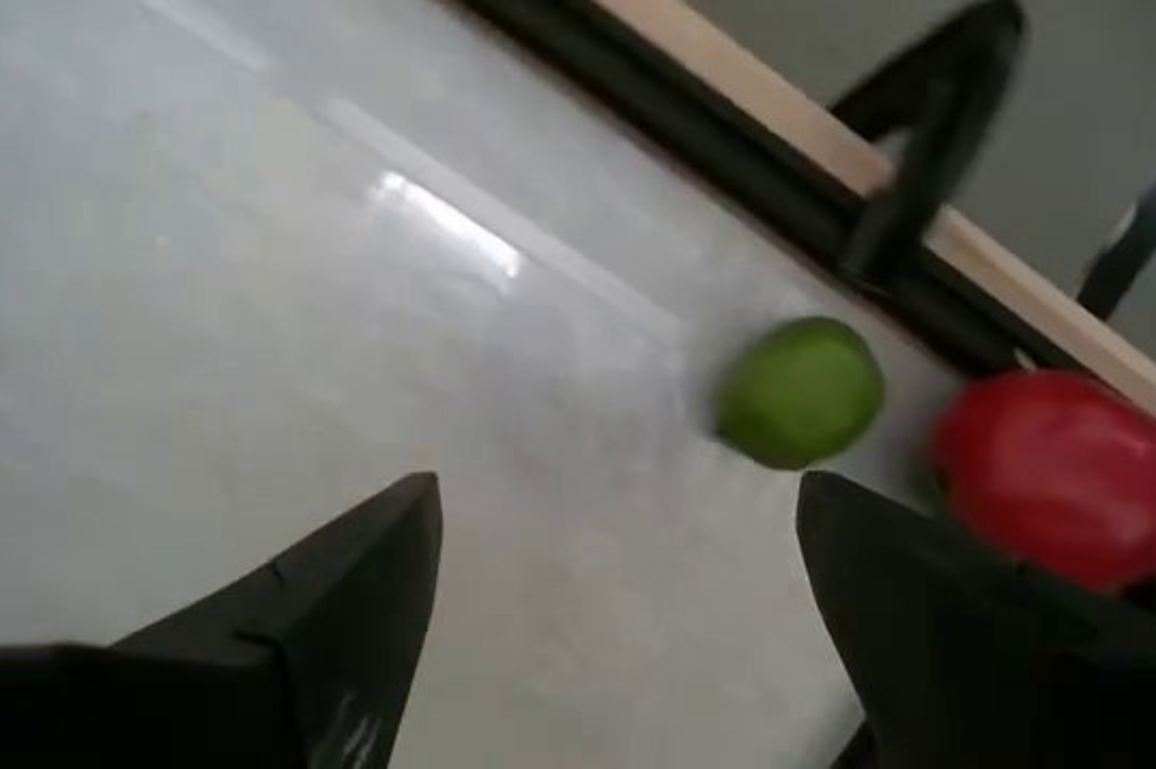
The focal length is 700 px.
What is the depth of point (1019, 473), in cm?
19.3
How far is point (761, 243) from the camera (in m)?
0.241
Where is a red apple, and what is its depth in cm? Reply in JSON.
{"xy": [1060, 477], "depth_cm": 18.8}
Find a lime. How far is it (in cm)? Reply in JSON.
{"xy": [802, 392], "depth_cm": 21.5}
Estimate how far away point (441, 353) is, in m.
0.240
